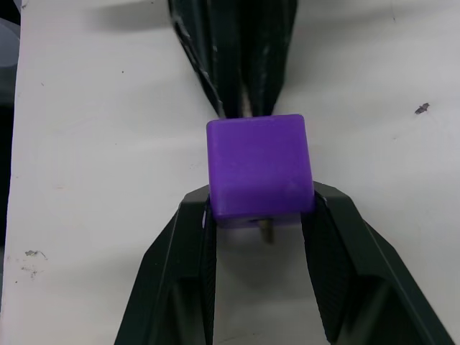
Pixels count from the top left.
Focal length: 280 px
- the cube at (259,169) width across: 3 centimetres
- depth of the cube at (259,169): 8 centimetres
